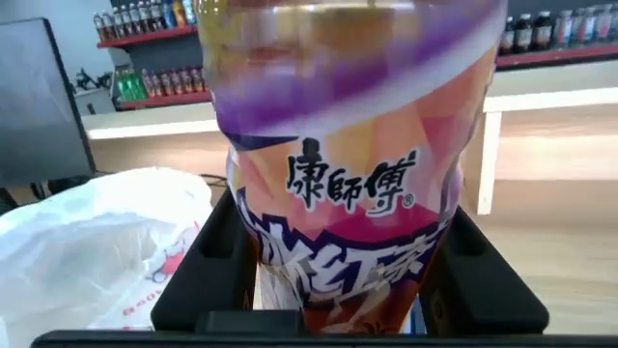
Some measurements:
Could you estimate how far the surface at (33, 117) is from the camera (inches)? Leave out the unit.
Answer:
23.6
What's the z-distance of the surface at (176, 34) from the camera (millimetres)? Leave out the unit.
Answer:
1897
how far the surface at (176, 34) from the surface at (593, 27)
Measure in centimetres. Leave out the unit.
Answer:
210.3
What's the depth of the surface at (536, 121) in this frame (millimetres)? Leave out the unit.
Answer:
474
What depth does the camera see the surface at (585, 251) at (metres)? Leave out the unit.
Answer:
0.373
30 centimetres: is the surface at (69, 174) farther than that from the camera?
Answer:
Yes.
